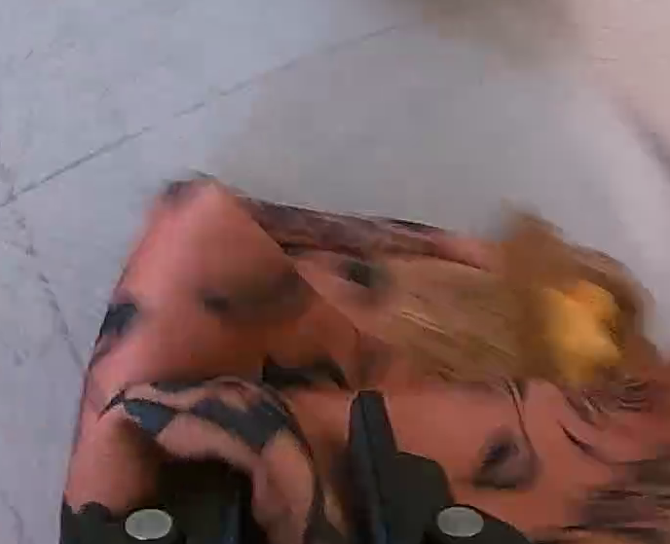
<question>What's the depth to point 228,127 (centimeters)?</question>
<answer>17.7</answer>
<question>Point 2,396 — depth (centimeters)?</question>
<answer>12.1</answer>
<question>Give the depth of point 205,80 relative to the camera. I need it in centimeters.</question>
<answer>17.5</answer>
